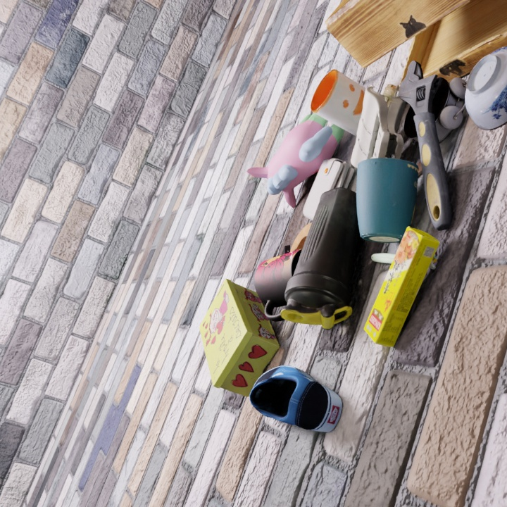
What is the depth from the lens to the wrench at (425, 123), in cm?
86.6
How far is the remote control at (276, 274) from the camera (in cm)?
116.9
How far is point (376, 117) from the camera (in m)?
1.04
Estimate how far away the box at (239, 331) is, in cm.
118.6
